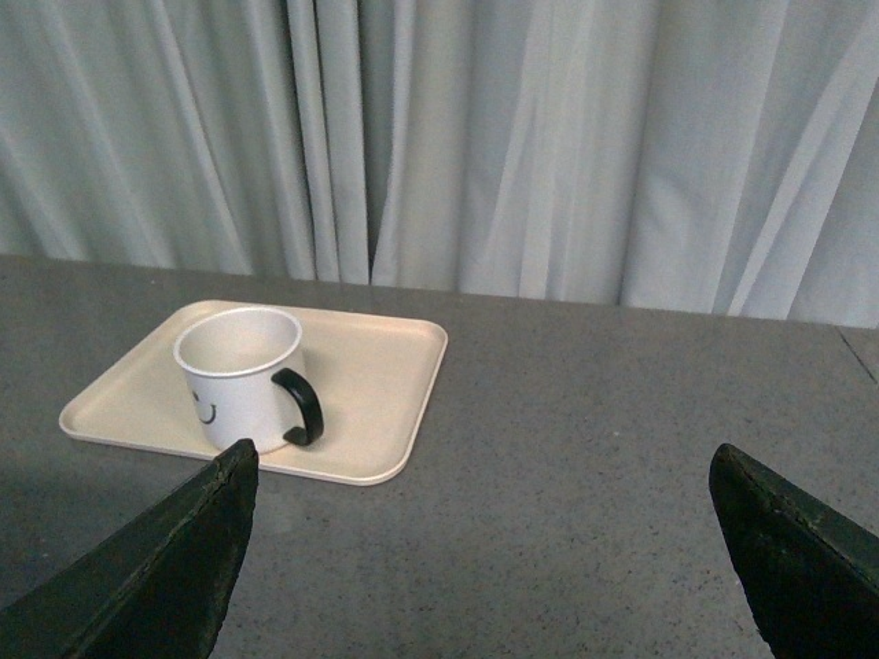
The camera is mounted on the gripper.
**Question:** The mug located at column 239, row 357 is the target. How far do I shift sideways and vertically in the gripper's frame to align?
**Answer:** 17.5 centimetres left; 17.3 centimetres down

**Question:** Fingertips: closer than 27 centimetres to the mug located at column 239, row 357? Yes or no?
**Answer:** No

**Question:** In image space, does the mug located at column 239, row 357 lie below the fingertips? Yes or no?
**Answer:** No

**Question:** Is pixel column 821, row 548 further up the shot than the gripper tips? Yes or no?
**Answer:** No

